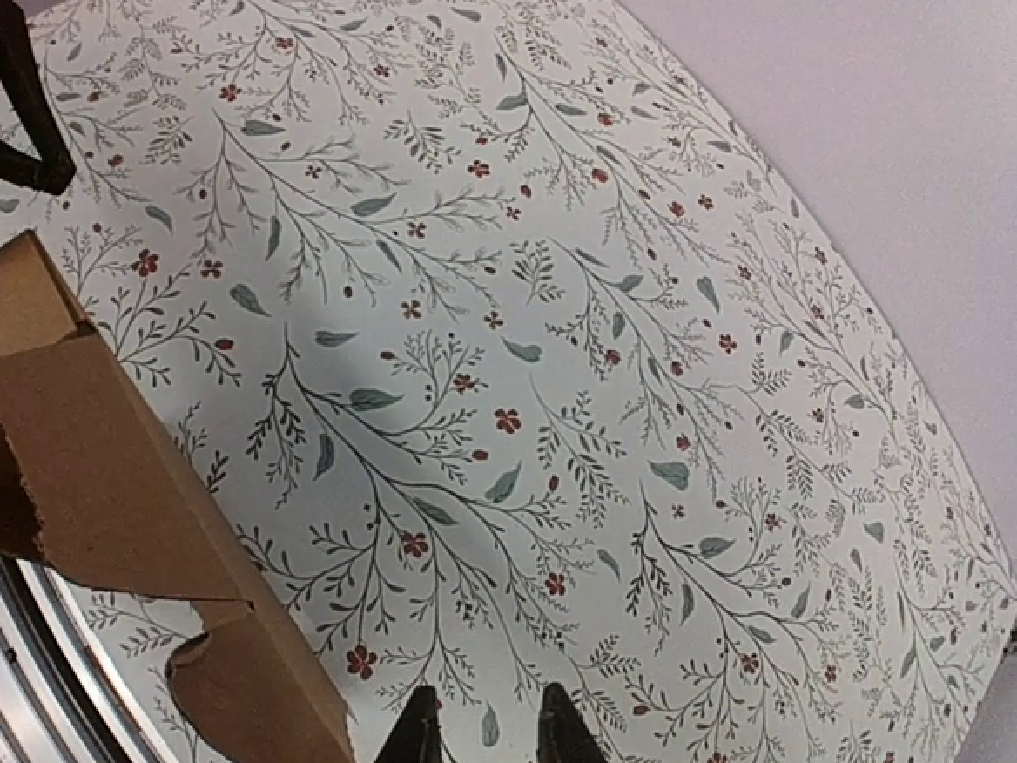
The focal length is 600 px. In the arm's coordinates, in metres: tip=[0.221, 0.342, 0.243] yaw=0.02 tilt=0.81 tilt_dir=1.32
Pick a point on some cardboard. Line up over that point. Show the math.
Cardboard: pixel (49, 465)
Spot straight below the gripper: (371, 637)
Gap right in the picture ≈ -0.089 m
Gap up in the picture ≈ 0.042 m
Picture right, in the arm's axes = (cos(yaw), sin(yaw)) = (cos(0.02), sin(0.02)) = (1.000, 0.020)
Picture up, in the arm's axes = (-sin(yaw), cos(yaw)) = (-0.020, 1.000)
Move = gap right × picture right + gap up × picture up = -0.089 × (1.000, 0.020) + 0.042 × (-0.020, 1.000) = (-0.090, 0.040) m
Target = tip + move = (0.221, 0.342) + (-0.090, 0.040) = (0.131, 0.382) m
Length of the move = √((-0.090)² + 0.040²) = 0.098 m
Lined up already (within 0.02 m)? 0.098 ≥ 0.02, so no
